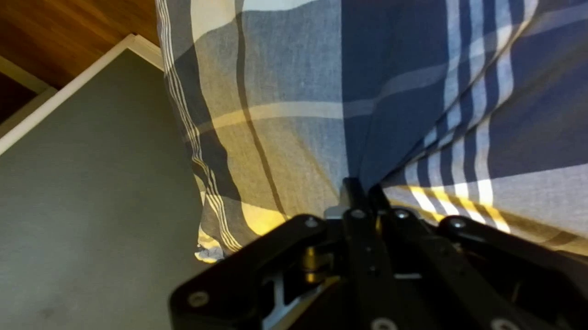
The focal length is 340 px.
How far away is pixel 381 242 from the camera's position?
10.2cm

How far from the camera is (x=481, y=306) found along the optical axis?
7.4 cm

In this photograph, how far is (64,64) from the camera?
2.276 meters

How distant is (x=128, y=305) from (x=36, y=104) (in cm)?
204.1

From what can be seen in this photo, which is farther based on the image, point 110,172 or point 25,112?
point 25,112

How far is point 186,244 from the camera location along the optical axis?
149.3 centimetres

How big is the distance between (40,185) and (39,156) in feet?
0.431

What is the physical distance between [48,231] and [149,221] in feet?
1.212

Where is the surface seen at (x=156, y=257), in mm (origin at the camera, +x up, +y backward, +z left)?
(-389, -1434, 593)

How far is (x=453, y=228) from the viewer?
0.384 ft

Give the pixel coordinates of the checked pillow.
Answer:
[294, 115]

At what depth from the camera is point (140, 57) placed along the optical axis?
5.762ft

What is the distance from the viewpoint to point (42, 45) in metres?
2.198

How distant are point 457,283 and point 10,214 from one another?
1.698 meters

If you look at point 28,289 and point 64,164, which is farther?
point 64,164

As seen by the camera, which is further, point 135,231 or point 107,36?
point 107,36

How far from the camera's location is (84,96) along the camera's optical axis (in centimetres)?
159.0

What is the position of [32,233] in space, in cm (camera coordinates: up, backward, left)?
(-26.4, -132.0, 103.1)
